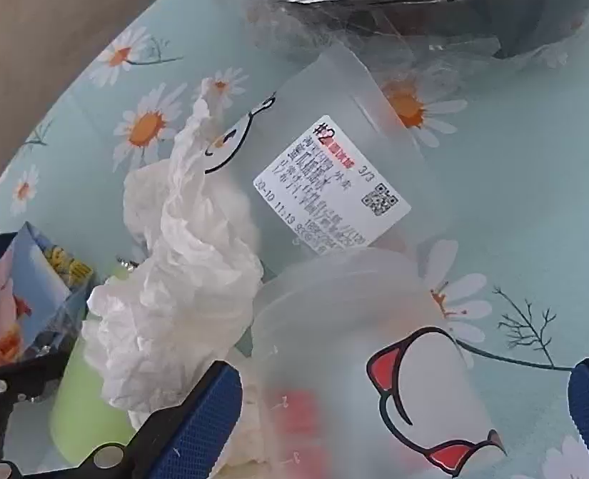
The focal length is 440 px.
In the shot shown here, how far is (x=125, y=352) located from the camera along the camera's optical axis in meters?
0.102

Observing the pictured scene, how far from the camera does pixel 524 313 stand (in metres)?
0.148

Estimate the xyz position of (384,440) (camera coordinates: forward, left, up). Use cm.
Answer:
(9.4, -1.9, -4.7)

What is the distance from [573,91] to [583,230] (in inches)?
2.96

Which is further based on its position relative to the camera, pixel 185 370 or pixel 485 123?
pixel 485 123

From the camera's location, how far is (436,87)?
199mm

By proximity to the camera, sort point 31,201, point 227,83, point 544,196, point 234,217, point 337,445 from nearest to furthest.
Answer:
point 337,445
point 234,217
point 544,196
point 227,83
point 31,201

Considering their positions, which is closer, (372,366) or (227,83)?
(372,366)

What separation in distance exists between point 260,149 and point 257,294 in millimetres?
43

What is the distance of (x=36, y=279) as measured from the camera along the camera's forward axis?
0.214 m

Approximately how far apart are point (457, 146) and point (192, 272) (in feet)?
0.423

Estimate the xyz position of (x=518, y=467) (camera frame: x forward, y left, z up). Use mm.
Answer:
(129, -77, -84)

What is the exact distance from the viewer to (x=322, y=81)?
0.416ft

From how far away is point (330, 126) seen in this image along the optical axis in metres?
0.121

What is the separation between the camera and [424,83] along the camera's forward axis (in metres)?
0.187

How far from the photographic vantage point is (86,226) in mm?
254

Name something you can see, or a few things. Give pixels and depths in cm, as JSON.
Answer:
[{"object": "frosted plastic cup", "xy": [371, 379], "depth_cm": 10.1}, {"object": "tissue", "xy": [180, 271], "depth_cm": 12.1}]

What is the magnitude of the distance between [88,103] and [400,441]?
1.062 ft
